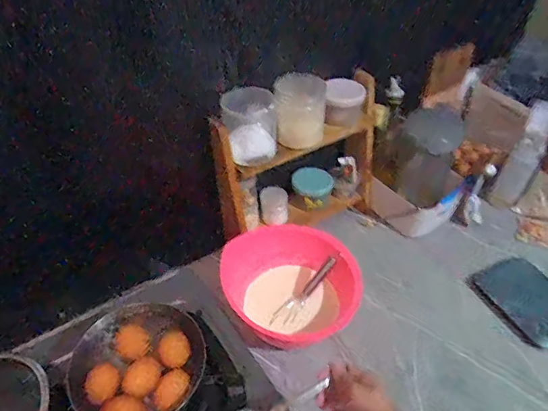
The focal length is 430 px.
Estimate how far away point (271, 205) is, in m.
0.873
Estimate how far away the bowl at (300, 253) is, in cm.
79.5
